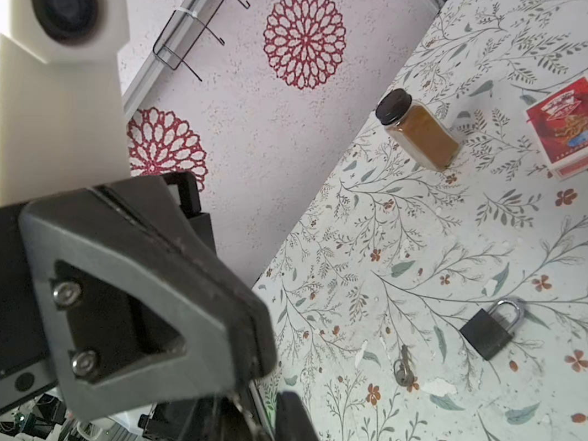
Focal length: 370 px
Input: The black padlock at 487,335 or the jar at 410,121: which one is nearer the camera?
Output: Of the black padlock at 487,335 and the jar at 410,121, the camera is closer to the black padlock.
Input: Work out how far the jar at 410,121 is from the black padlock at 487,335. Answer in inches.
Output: The distance separating the jar at 410,121 and the black padlock at 487,335 is roughly 9.2 in.
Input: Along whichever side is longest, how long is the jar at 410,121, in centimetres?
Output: Taking its longest dimension, the jar at 410,121 measures about 11.3 cm.
